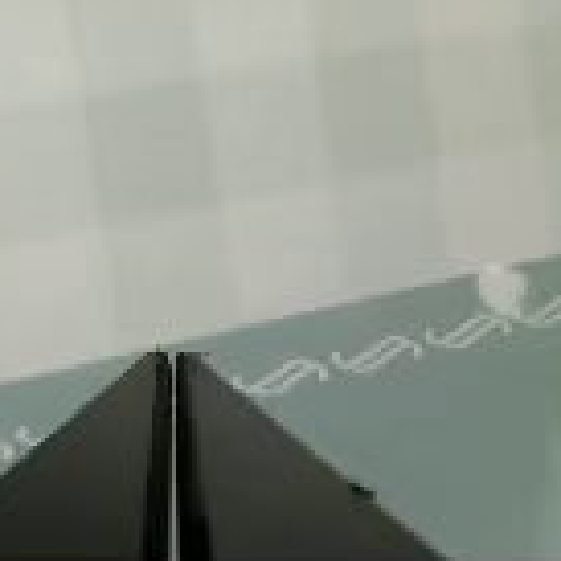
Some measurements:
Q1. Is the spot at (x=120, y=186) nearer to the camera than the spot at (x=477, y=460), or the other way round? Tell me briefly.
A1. The spot at (x=120, y=186), by the look of it.

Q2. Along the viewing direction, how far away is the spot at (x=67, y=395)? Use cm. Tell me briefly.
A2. The depth is 30.0 cm.

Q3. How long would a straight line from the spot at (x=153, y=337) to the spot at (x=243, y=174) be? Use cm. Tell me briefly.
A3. Around 6.0 cm, point to point.

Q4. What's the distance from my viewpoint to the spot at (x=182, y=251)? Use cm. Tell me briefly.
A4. Approximately 30.9 cm.

